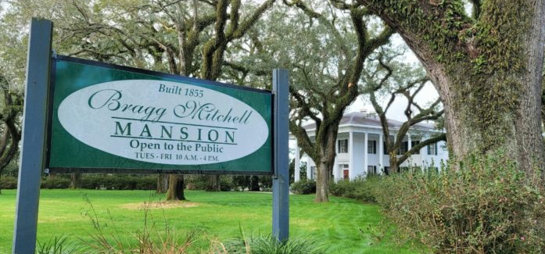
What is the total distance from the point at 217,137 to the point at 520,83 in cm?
369

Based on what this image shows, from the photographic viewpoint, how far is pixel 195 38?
54.8 feet

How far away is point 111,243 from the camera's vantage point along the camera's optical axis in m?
6.82

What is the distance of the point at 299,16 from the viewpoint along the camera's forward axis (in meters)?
17.2

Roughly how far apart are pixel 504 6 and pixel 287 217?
3730 millimetres

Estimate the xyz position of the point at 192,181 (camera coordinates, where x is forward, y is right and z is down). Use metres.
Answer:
(32.69, -6.09, 4.19)

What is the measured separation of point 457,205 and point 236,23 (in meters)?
12.4

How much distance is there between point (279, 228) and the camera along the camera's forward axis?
13.9 feet

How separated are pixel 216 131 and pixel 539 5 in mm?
4308

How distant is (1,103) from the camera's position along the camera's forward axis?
24.7 metres

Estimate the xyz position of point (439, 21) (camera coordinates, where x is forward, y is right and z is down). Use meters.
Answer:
(5.41, 2.15, -1.36)

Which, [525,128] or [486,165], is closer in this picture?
[486,165]

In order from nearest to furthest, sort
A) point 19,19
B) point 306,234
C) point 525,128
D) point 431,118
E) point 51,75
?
point 51,75 → point 525,128 → point 306,234 → point 19,19 → point 431,118

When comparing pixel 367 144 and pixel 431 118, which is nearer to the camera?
pixel 431 118

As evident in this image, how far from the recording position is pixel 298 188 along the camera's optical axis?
1117 inches

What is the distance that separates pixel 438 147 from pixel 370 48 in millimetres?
23932

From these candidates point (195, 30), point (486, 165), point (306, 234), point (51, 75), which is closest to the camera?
point (51, 75)

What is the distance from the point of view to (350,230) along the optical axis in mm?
8783

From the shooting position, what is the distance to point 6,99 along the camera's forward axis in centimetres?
2201

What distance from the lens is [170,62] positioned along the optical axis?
56.7 ft

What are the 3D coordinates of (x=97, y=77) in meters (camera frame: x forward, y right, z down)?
(3.44, -1.40, -0.39)

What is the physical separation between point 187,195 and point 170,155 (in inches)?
792
